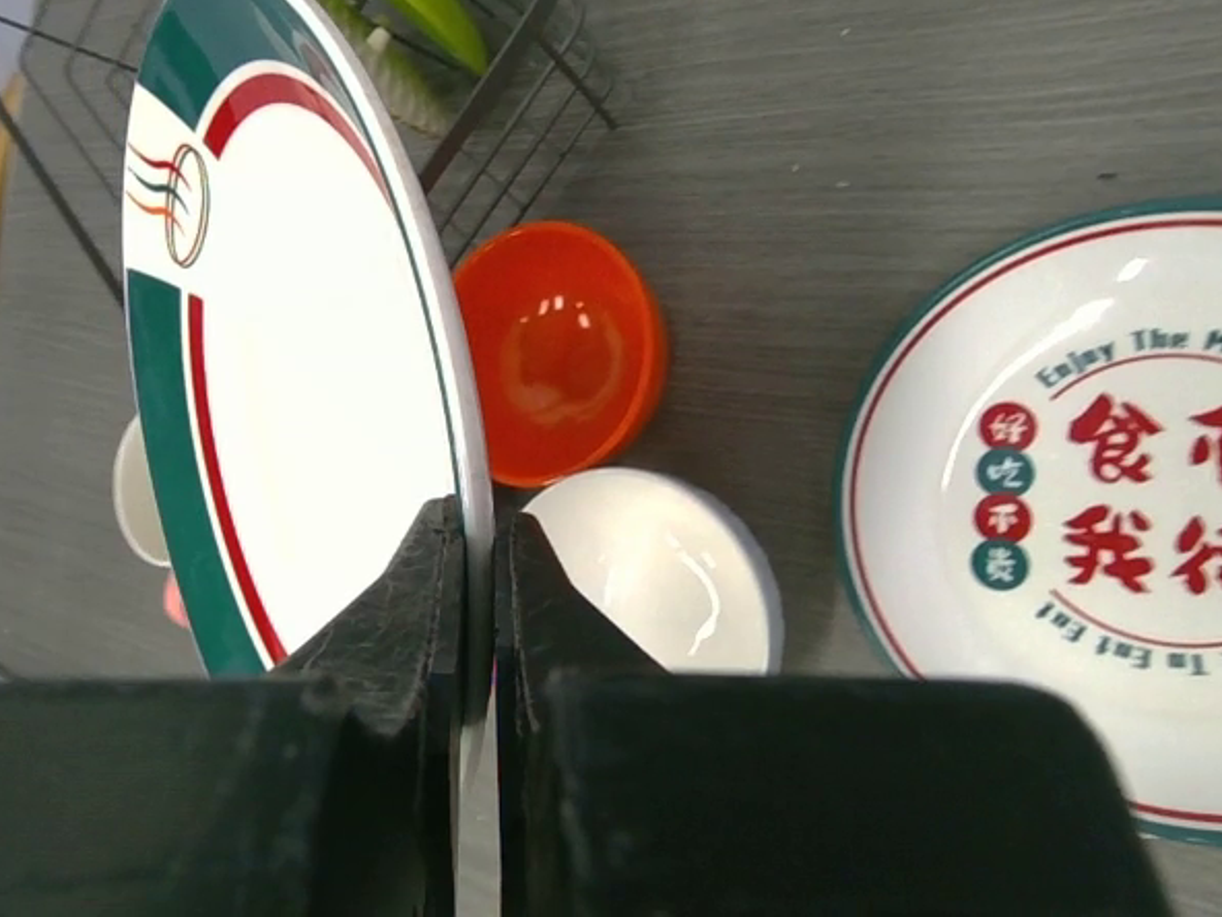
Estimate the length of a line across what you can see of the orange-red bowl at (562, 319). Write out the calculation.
True size ≈ 10.4 cm
Edges: (544, 223), (590, 466)
Apparent size = √((590 − 544)² + (466 − 223)²) = 247 px
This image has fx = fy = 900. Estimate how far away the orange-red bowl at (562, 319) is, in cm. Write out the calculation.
Distance = focal length × true size / apparent size = 900 × 10.4 / 247 = 37.9 cm
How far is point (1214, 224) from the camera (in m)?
0.28
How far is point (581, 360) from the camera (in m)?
0.40
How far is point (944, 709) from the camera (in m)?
0.03
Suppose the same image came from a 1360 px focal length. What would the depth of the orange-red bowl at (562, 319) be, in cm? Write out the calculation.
Distance = focal length × true size / apparent size = 1360 × 10.4 / 247 = 57.3 cm
